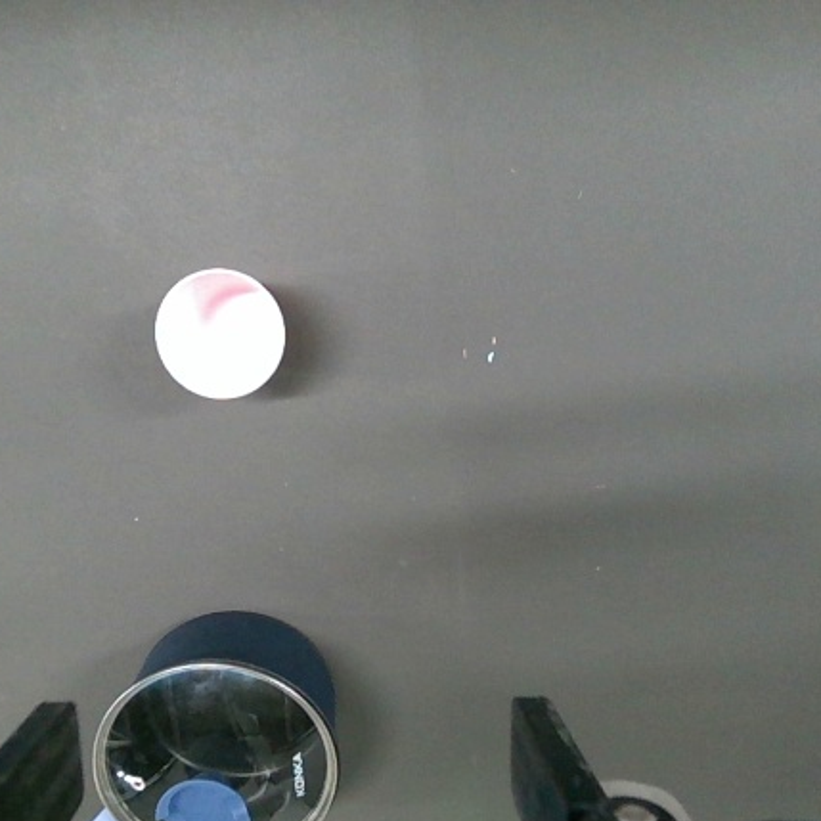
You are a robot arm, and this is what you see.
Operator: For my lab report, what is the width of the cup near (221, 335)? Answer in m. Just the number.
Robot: 0.078
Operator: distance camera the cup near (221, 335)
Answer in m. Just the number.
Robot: 0.453
